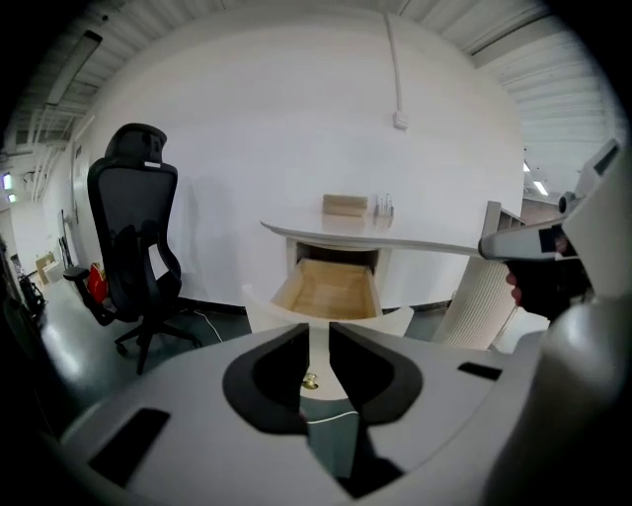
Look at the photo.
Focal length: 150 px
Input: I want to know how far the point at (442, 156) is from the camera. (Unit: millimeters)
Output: 696 millimeters
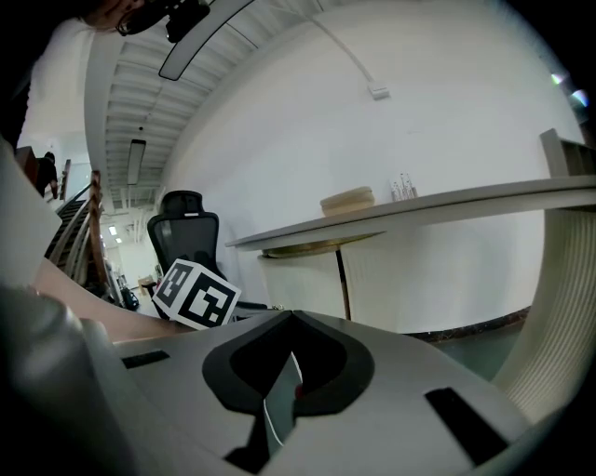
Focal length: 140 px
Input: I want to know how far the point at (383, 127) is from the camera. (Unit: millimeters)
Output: 480 millimeters
